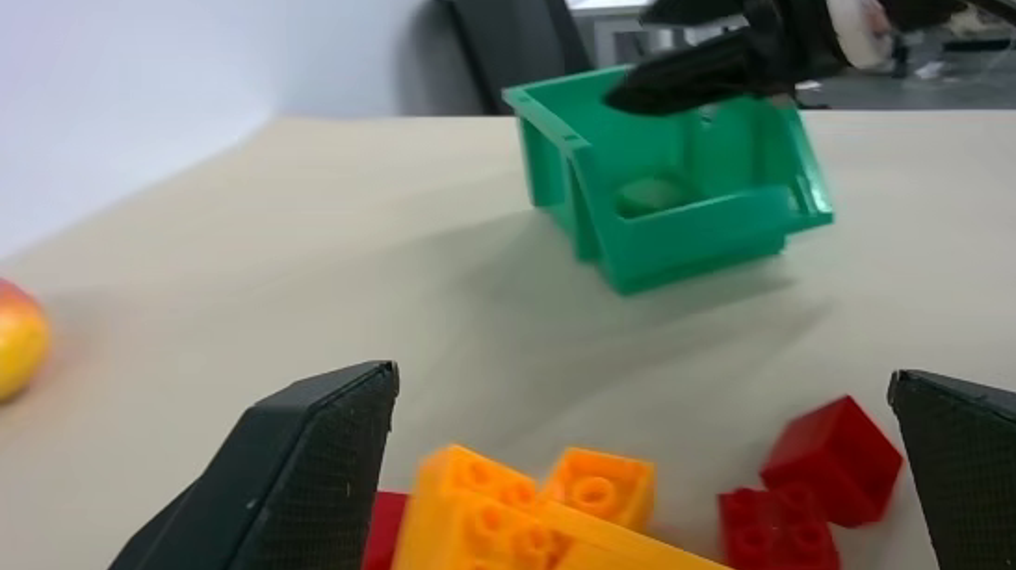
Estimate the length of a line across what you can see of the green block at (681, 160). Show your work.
Actual size ≈ 17.7 cm
Edge pixels: (534, 200), (803, 128)
Size in pixels = √((803 - 534)² + (200 - 128)²) = 278 px
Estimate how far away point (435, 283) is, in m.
0.422
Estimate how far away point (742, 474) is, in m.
0.257
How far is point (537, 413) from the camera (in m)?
0.305
